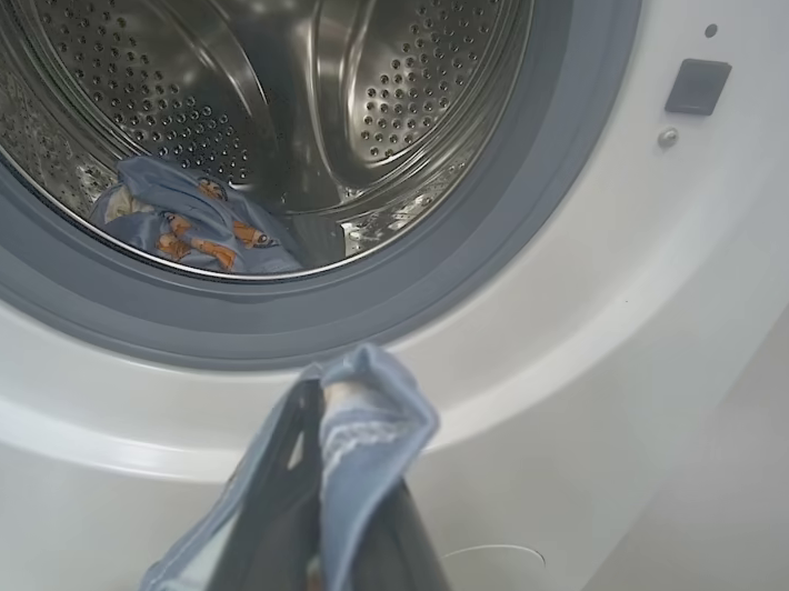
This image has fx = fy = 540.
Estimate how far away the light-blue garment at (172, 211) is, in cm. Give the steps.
True span: about 16.8 cm
Edges: (104, 191), (291, 248)
Span in pixels = sqrt((291 - 104)^2 + (248 - 191)^2) = 195 px
Distance from the camera = focal length * true span / span in pixels = 540 * 16.8 / 195 = 46.5 cm
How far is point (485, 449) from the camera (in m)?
0.334
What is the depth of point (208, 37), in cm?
52.6
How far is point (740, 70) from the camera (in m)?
0.220
